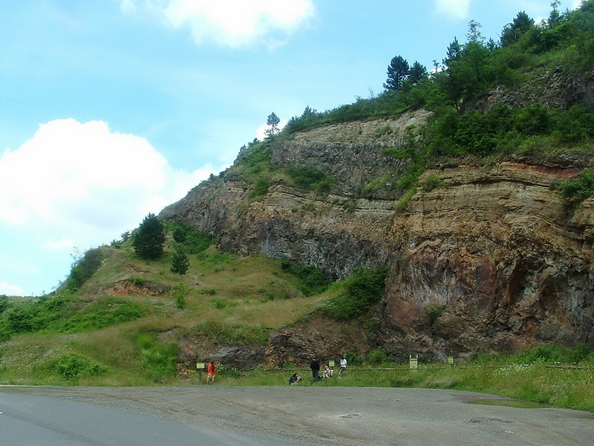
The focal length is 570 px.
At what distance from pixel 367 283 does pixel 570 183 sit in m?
13.6

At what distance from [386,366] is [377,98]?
3430cm

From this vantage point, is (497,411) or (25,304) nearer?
(497,411)

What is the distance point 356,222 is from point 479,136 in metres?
15.2

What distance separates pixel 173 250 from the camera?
51438mm

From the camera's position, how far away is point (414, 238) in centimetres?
3191

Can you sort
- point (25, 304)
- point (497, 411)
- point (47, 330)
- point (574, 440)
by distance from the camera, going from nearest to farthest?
point (574, 440) → point (497, 411) → point (47, 330) → point (25, 304)

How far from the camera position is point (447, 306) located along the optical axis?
28.8 m

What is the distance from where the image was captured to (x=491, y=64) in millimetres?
37375

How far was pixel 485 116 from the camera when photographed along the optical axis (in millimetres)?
32438

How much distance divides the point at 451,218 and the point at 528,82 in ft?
36.6

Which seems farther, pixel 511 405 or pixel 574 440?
pixel 511 405

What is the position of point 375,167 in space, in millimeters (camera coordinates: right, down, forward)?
(6476, -4602, 47375)

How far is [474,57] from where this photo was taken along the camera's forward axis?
121 ft

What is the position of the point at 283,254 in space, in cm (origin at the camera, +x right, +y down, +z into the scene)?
(-109, 264, 4747)

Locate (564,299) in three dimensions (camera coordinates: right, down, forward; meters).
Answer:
(12.15, 3.49, 25.94)

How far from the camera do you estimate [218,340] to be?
31.7 m

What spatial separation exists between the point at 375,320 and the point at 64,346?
1749cm

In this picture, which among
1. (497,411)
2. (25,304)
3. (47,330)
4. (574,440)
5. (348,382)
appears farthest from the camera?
(25,304)

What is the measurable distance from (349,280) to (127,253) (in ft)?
73.1

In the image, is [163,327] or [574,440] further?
[163,327]

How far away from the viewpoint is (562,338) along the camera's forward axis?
25.1 metres

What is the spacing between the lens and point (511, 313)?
2684 centimetres
